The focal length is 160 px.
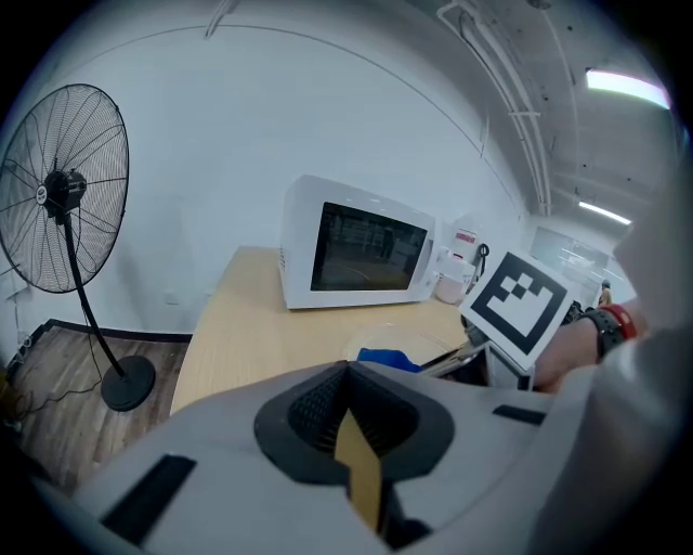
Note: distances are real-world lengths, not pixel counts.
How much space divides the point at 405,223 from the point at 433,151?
1446 mm

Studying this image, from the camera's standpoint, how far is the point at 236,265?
1.622 feet

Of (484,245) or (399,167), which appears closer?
(399,167)

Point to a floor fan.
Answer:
(60, 205)

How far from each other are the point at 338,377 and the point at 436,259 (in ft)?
1.40

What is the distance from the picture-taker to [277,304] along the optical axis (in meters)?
0.34

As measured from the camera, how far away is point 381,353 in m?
0.18

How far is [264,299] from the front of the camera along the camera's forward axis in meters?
0.35

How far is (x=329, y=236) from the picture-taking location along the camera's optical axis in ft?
0.94

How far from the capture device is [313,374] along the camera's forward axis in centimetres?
8.7

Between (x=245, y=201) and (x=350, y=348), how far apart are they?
0.93 meters

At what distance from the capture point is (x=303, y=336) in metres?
0.27

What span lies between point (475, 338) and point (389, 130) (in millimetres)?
1417

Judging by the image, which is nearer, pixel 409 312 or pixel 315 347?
pixel 315 347

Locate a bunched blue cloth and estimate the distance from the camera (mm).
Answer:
(383, 357), 173 mm

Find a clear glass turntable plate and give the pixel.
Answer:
(405, 344)

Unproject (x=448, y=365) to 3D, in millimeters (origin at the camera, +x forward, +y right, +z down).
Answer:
(109, 80, 68)

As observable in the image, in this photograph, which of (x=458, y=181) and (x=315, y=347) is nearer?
(x=315, y=347)

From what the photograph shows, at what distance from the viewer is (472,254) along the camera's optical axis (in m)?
1.58

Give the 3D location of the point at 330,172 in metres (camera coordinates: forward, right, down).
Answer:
(0.901, -0.100, -0.664)

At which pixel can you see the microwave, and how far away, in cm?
(357,247), 32.1 cm
